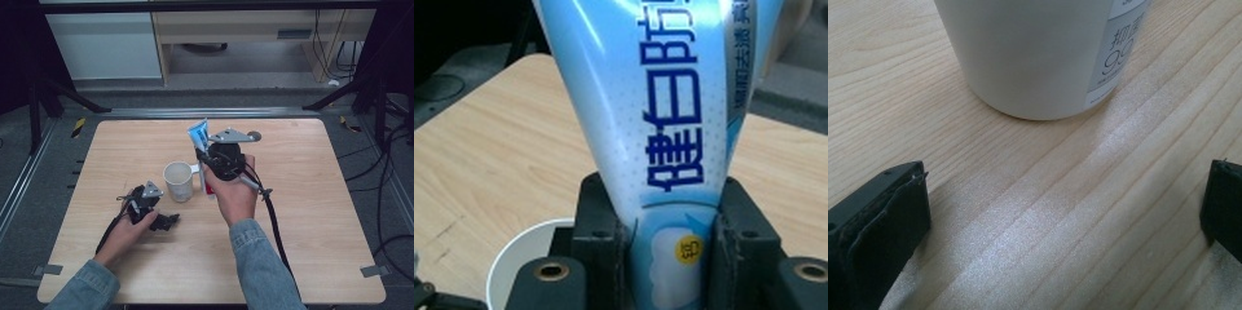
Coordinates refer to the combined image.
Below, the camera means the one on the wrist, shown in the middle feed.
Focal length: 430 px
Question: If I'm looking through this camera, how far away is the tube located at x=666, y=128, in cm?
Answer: Its depth is about 8.0 centimetres.

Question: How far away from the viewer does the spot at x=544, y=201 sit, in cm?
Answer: Estimated at 39.6 centimetres.

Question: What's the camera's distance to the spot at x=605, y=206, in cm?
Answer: Somewhere near 8.8 centimetres.

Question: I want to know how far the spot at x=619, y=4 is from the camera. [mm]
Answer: Around 78 millimetres.

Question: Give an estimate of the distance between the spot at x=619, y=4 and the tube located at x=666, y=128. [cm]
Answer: That's roughly 2.4 centimetres.

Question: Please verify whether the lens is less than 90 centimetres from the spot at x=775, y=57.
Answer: no

